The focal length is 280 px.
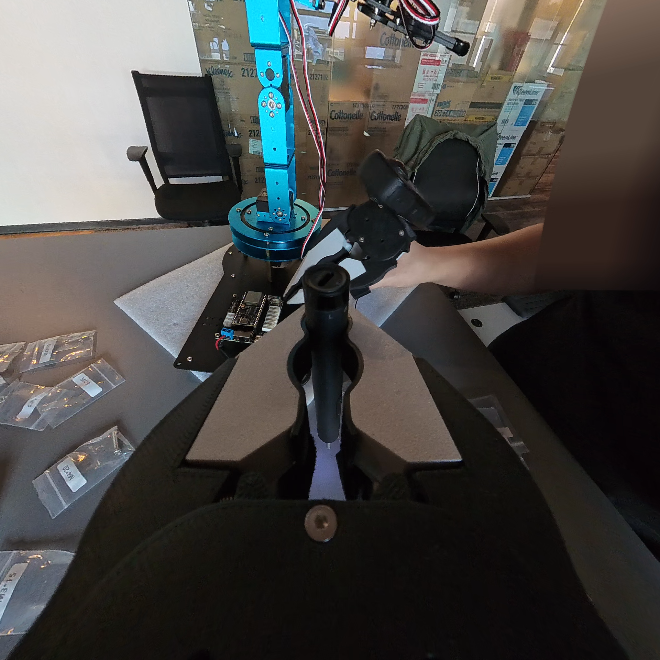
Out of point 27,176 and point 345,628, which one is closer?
point 345,628

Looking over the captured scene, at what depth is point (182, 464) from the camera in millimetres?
64

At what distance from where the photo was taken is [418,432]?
0.070 m

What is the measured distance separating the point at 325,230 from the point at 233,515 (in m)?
0.308

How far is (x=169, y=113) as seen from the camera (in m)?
1.754

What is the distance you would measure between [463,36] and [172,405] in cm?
311.7

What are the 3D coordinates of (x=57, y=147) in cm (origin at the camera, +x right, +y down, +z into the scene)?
(-177.5, -119.2, 180.7)

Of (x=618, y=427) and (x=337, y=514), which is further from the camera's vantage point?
(x=618, y=427)

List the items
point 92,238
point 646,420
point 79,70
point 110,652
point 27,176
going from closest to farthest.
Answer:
1. point 110,652
2. point 646,420
3. point 92,238
4. point 79,70
5. point 27,176

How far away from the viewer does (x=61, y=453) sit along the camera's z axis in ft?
0.774

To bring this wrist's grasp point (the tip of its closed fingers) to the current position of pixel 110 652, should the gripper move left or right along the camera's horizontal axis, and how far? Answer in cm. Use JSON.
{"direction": "left", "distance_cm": 2.9}

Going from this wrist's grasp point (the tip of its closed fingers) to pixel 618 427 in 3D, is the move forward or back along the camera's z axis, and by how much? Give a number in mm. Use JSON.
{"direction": "forward", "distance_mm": 91}

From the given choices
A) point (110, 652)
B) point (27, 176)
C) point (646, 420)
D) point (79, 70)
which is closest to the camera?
point (110, 652)

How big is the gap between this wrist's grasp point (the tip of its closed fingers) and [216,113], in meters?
2.331

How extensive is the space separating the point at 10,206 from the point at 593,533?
3203 millimetres

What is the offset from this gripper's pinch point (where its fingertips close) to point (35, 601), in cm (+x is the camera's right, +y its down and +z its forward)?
(-18.8, 18.8, 2.4)

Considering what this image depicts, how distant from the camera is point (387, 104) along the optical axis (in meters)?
2.257

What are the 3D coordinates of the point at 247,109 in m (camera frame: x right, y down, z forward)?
(-0.599, -1.602, 2.015)

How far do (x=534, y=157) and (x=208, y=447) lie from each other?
13.725 ft

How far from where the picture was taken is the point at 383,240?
30.0 centimetres

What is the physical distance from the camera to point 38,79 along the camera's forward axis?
1.575m

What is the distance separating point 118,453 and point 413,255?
1.198ft

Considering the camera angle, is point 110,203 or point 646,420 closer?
point 646,420

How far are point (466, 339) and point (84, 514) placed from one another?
0.414m

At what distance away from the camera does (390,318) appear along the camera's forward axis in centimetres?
37.3

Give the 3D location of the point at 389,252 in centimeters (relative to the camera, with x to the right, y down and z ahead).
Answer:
(6.3, -8.3, 29.6)

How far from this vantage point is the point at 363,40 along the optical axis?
6.313 feet
